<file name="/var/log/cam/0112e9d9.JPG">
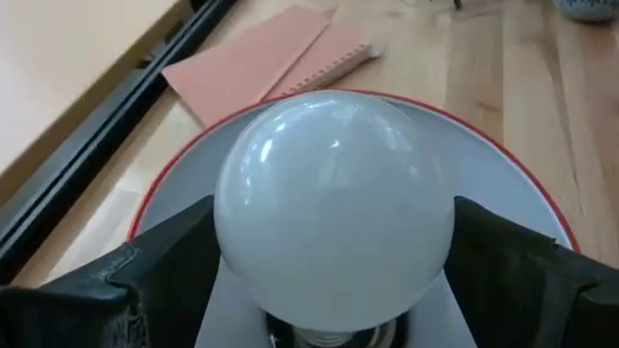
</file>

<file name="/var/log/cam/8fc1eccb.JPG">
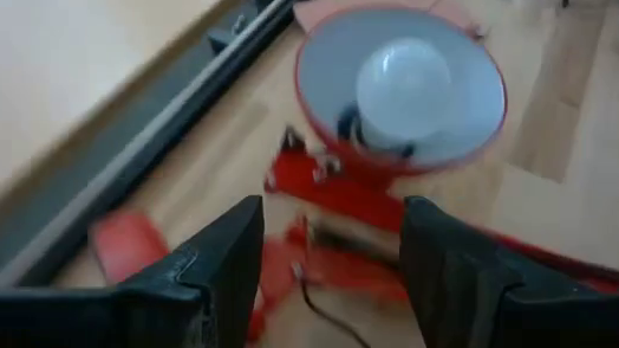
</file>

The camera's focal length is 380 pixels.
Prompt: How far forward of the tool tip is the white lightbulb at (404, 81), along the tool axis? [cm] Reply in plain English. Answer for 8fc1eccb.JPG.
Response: Close to 11.8 centimetres.

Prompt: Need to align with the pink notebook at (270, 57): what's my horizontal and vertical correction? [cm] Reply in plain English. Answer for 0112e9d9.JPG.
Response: Just 3.9 centimetres to the left and 1.0 centimetres up.

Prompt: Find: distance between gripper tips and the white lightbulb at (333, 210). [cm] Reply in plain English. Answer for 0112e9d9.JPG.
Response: That's about 2.8 centimetres.

